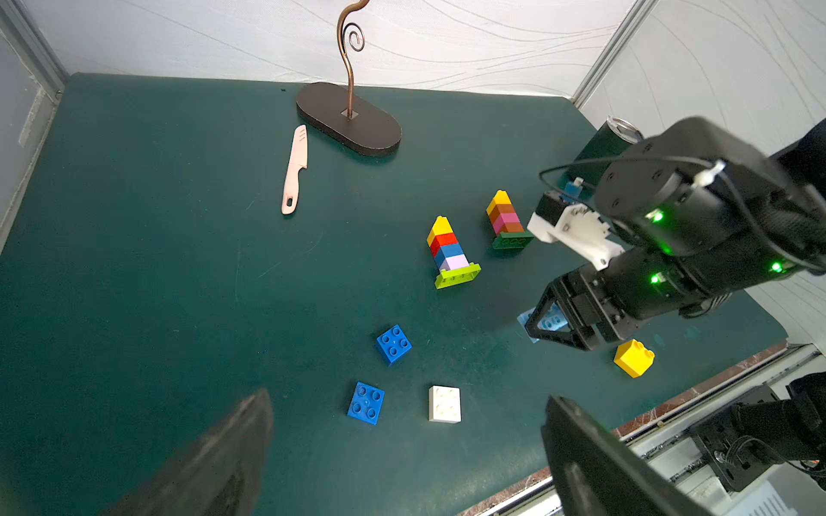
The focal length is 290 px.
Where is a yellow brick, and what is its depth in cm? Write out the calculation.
Position in the image: (635, 359)
Endpoints: (623, 370), (643, 345)
Span in the image = sqrt((643 - 623)^2 + (370 - 345)^2) = 32 px
Real span: about 4.2 cm
Distance from the camera = focal length * real span / span in the image = 290 * 4.2 / 32 = 38.1 cm
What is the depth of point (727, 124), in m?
0.59
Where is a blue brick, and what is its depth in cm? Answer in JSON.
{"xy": [368, 396], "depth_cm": 31.3}
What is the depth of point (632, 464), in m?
0.06
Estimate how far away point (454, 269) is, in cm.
40.2
